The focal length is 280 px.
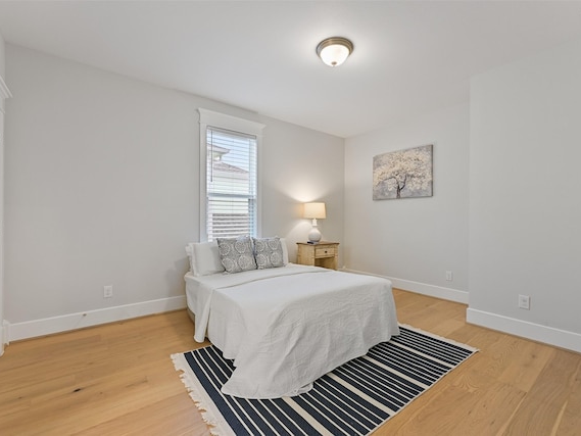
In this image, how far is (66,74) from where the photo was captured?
2659 mm

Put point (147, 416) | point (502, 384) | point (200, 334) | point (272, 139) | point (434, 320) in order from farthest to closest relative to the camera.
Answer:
point (272, 139), point (434, 320), point (200, 334), point (502, 384), point (147, 416)

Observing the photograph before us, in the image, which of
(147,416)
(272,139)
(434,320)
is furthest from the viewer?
(272,139)

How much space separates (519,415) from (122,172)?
3.71 meters

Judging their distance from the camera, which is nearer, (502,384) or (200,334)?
(502,384)

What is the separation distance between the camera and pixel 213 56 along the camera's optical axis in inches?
101

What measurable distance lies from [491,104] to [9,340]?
496cm

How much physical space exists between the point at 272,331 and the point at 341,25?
91.1 inches

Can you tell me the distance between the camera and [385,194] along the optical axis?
442 cm

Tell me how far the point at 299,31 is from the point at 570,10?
76.8 inches

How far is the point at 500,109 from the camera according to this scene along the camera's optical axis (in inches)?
107

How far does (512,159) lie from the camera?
2.64 m

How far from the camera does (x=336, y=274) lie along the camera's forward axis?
274 centimetres

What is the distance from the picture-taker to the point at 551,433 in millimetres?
1421

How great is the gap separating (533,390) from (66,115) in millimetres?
4327

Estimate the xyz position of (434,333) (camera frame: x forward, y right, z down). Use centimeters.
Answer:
(266, 138, 111)

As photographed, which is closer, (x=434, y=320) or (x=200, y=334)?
(x=200, y=334)

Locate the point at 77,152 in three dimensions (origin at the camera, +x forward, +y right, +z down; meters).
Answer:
(2.70, -2.07, -0.63)

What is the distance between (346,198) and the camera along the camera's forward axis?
511 centimetres

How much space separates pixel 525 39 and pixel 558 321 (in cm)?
241

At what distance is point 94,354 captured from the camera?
220 centimetres

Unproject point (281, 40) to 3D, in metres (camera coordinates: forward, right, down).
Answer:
(2.33, -0.08, -1.49)

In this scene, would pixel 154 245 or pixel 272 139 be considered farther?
pixel 272 139
